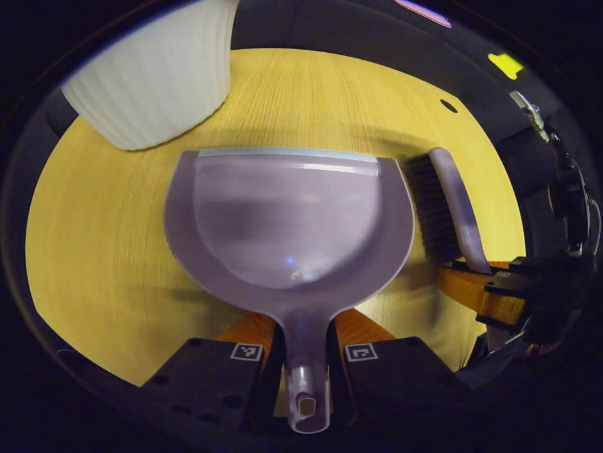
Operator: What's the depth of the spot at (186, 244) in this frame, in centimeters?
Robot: 12.9 centimeters.
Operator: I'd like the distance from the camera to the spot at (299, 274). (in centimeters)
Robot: 15.0 centimeters.
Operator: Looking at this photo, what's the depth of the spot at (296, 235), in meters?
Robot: 0.156 meters.
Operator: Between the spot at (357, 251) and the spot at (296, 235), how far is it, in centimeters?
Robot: 5.2 centimeters.
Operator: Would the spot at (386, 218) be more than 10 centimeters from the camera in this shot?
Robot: Yes.
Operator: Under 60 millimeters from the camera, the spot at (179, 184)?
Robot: No.
